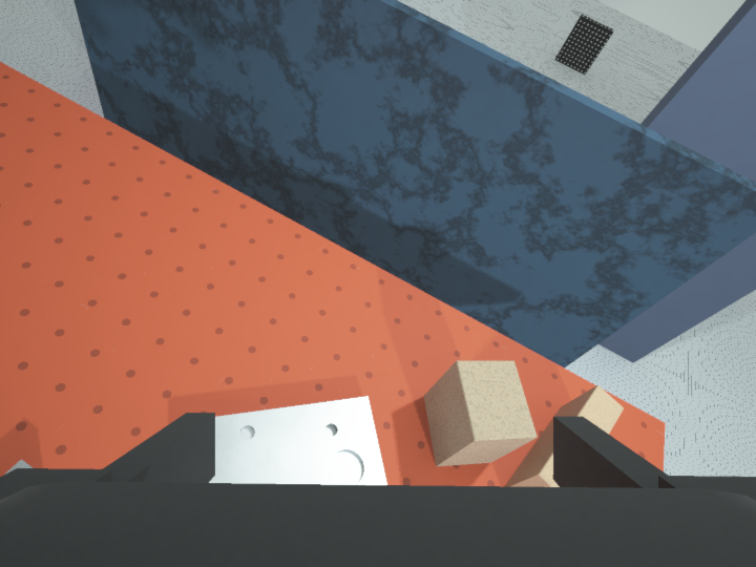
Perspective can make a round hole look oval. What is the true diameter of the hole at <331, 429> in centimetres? 1.1 cm
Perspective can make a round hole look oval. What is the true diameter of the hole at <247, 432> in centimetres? 1.2 cm
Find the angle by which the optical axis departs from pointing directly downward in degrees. 37 deg
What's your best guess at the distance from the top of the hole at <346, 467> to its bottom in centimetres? 0.5 cm
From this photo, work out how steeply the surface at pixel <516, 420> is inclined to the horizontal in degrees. 0 deg
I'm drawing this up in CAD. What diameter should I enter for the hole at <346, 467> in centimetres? 3.0 cm
